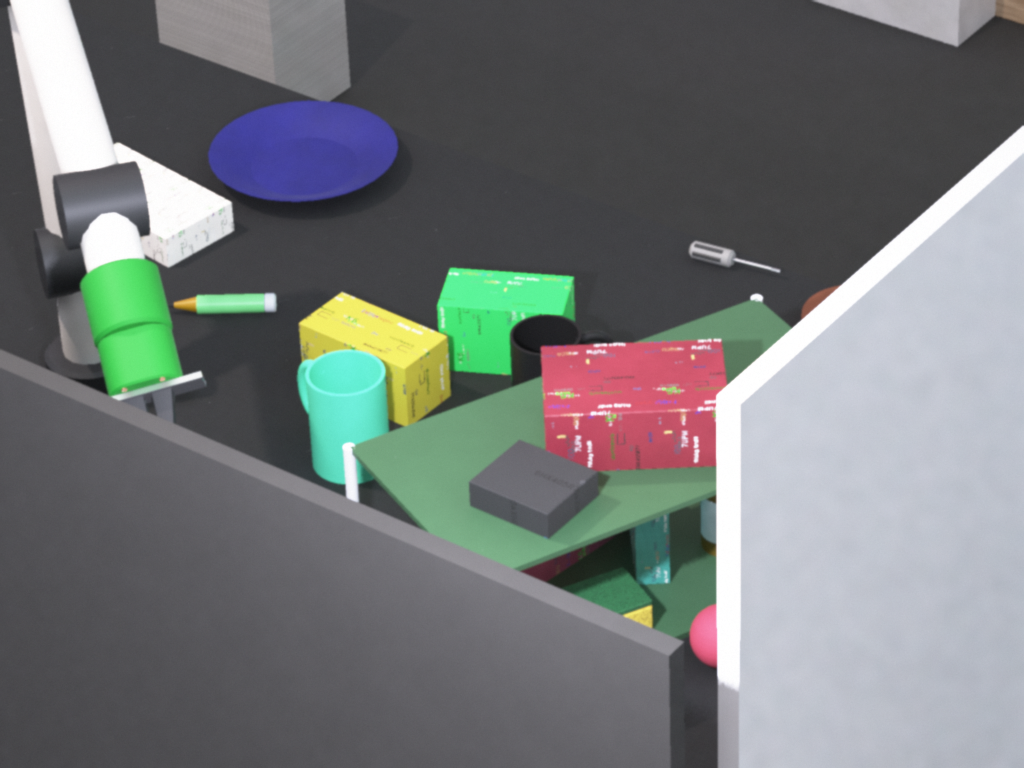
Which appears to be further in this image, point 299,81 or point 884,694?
point 299,81

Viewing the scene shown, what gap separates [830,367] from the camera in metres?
2.870

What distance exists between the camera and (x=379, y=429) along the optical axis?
11.469 feet

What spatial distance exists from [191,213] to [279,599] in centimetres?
86.1

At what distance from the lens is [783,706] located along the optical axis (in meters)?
3.003

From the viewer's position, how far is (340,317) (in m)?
3.615

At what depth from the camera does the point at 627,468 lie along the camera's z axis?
10.707 feet

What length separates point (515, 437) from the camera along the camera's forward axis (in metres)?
3.310

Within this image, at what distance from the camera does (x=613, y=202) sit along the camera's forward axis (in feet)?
18.221

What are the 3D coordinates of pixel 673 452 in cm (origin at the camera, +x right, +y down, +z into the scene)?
(14.1, 6.0, 325.5)

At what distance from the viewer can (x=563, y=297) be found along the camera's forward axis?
361.8 cm

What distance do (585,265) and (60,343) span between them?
54.3cm

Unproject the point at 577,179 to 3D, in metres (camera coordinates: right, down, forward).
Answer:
(0.098, -0.308, 5.609)

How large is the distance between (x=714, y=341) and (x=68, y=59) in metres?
0.645

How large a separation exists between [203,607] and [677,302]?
78.7 cm

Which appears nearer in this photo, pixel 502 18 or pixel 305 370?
pixel 305 370

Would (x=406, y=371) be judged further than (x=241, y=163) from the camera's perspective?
No
